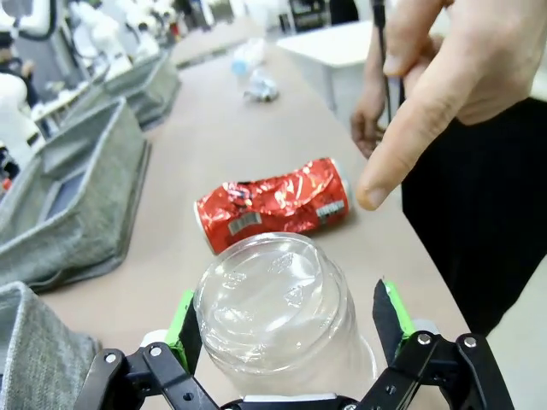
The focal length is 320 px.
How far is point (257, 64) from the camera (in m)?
0.663
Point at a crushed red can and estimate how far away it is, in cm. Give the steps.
Pixel: (304, 200)
Opposite edges: (198, 224), (350, 185)
Size in the image = sqrt((350 - 198)**2 + (224 - 185)**2) = 157 px
Real size ~ 12.4 cm
Depth = focal length * real size / size in the image = 320 * 12.4 / 157 = 25.3 cm
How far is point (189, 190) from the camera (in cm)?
36.5
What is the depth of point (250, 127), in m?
0.446
